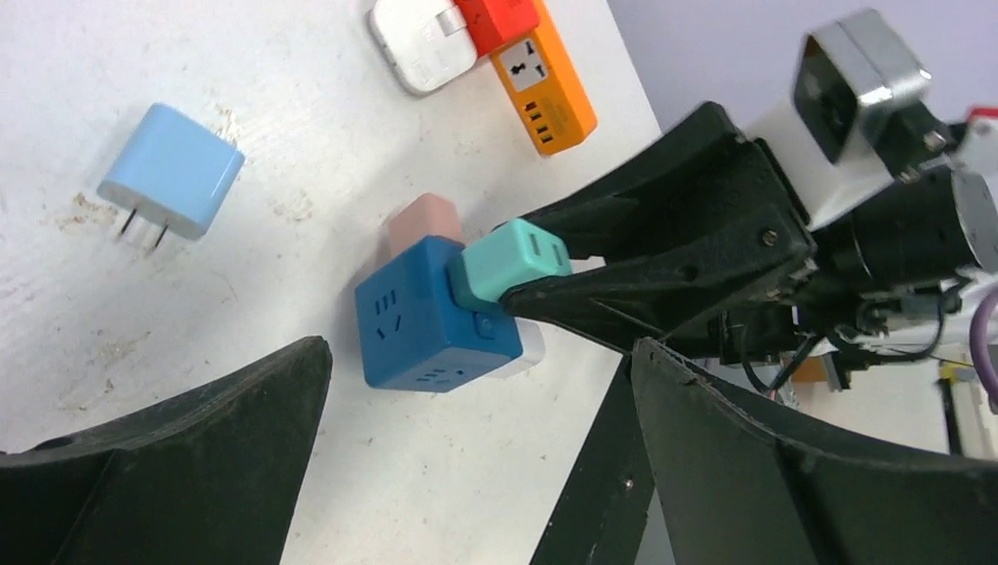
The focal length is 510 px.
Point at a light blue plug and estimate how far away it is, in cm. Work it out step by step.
Position in the image: (518, 256)
Edge pixels: (454, 293), (557, 238)
Span in pixels = √((557 − 454)² + (293 − 238)²) = 117 px
Physical span ≈ 5.4 cm
Distance from the camera = focal length × physical span / span in pixels = 510 × 5.4 / 117 = 23.5 cm
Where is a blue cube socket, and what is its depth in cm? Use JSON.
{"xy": [434, 344], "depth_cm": 22.9}
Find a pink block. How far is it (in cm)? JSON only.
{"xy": [427, 218], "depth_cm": 28.2}
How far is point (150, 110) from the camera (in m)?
0.22
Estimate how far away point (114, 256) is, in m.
0.22
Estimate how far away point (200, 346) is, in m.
0.24
